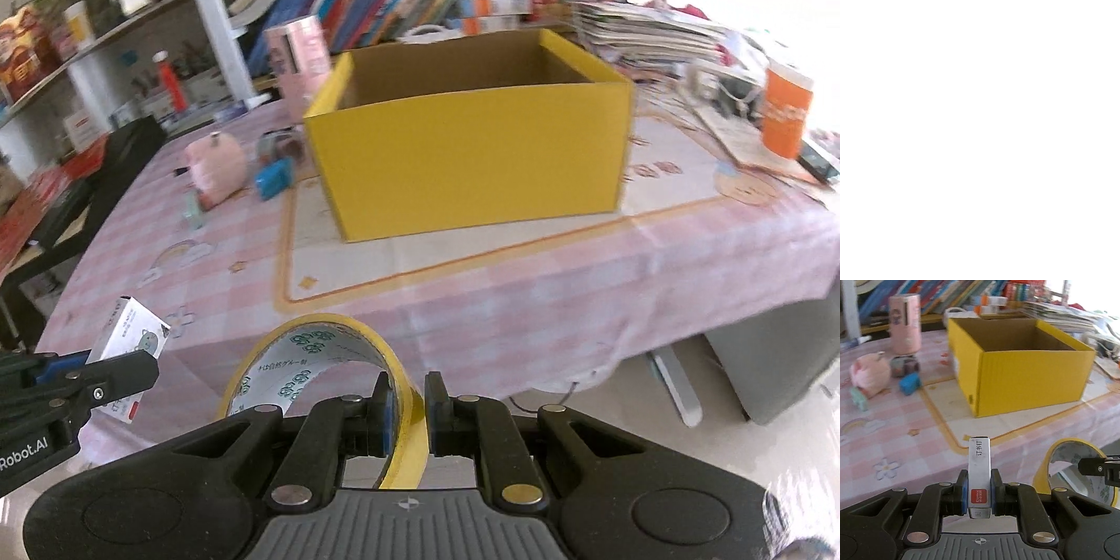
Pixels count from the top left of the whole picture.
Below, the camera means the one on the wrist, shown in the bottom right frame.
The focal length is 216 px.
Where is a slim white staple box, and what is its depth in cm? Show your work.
Location: (979, 472)
Edges: (968, 478), (991, 478)
Apparent size = 991 - 968 = 23 px
Real size: about 1.3 cm
Distance from the camera = focal length * real size / apparent size = 216 * 1.3 / 23 = 12.2 cm
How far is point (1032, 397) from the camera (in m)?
0.375
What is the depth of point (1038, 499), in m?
0.083
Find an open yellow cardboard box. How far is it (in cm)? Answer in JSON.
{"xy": [1026, 374], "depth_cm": 33.5}
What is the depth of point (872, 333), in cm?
64.4
